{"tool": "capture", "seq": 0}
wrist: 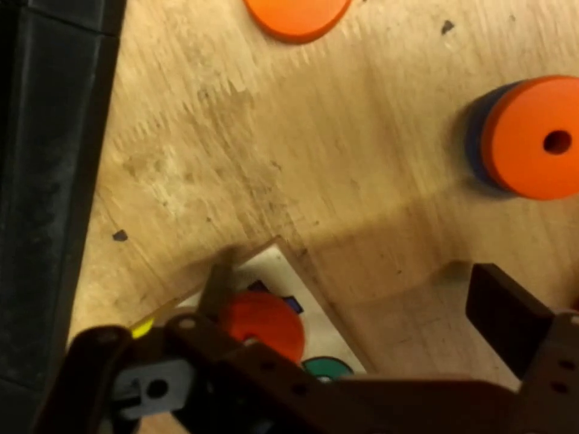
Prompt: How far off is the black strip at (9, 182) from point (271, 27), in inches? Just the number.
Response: 4.7

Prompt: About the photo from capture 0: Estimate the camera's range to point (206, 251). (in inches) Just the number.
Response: 7.0

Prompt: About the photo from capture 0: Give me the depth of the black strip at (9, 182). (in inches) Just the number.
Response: 6.7

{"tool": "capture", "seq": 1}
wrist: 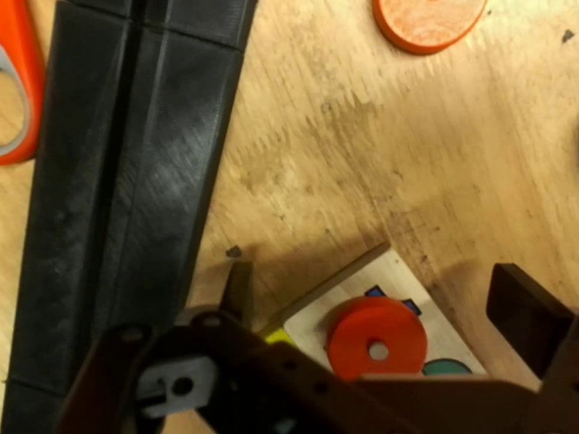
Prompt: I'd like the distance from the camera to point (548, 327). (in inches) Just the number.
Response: 5.0

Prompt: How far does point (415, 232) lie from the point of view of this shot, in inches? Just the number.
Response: 6.8

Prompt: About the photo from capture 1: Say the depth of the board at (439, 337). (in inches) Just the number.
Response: 6.7

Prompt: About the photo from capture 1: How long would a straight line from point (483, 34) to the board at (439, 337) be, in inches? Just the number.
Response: 4.4

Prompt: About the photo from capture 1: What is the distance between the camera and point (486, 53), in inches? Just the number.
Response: 6.1

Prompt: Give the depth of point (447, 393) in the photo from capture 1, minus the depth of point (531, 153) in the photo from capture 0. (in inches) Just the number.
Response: -1.7

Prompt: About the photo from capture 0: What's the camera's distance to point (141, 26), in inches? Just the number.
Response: 6.1

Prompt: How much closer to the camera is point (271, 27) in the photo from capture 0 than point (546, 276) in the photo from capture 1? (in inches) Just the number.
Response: 1.2

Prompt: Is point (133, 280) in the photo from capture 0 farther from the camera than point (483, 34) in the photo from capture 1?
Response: Yep.

